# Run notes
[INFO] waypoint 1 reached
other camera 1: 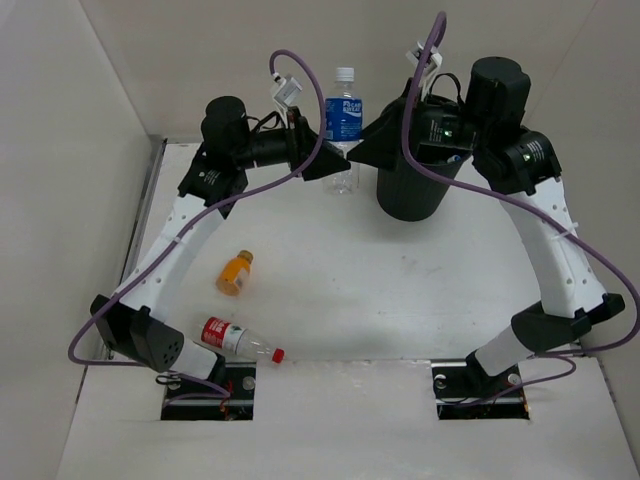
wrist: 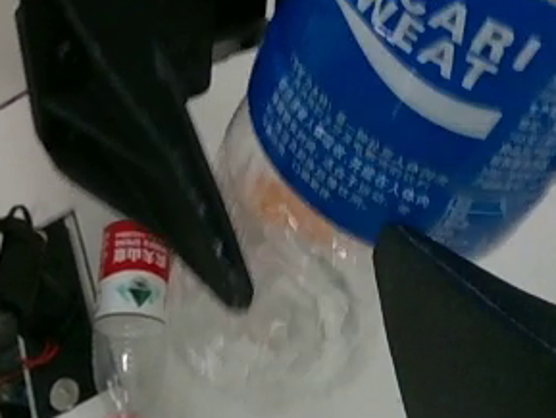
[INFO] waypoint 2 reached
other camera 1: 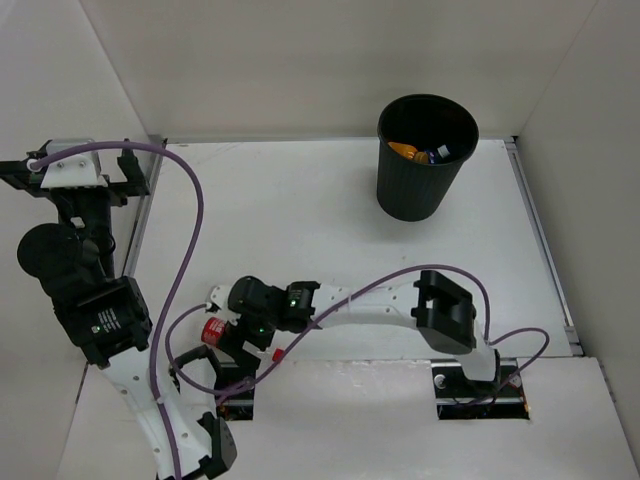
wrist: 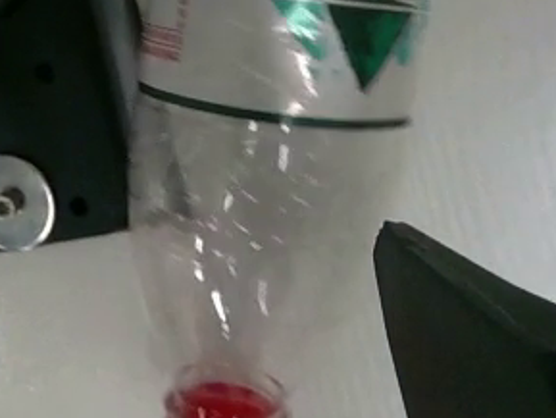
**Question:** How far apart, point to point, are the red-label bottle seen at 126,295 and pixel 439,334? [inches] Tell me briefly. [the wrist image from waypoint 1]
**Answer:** Somewhere around 22.1 inches.

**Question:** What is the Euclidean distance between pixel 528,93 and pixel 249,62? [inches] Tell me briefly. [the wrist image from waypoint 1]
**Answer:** Roughly 26.3 inches.

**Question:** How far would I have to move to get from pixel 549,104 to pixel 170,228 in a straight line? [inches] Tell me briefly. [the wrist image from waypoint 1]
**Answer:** Straight line: 3.7 inches.

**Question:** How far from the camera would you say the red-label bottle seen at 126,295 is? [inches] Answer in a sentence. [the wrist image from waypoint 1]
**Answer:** It's roughly 25.8 inches from the lens.

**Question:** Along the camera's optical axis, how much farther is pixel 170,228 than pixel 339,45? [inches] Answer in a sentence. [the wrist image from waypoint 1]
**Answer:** Pixel 170,228 is 1.8 inches farther back.

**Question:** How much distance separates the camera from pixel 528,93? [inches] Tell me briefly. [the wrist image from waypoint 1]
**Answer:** 5.1 inches from the camera.

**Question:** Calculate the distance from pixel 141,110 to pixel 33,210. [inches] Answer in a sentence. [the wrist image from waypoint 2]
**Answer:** It's about 2.4 inches.

